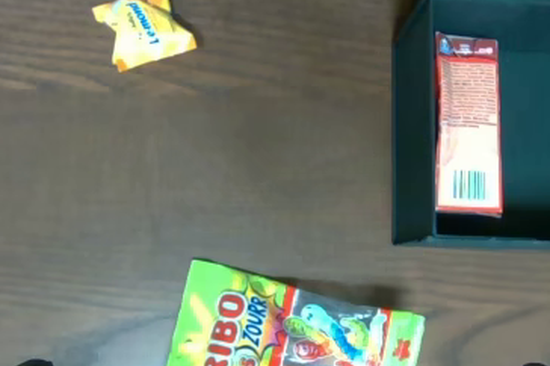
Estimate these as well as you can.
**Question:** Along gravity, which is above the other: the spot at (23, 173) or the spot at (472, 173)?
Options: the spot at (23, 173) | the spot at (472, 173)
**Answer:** the spot at (472, 173)

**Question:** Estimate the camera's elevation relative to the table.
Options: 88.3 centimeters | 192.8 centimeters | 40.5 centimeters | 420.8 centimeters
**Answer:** 40.5 centimeters

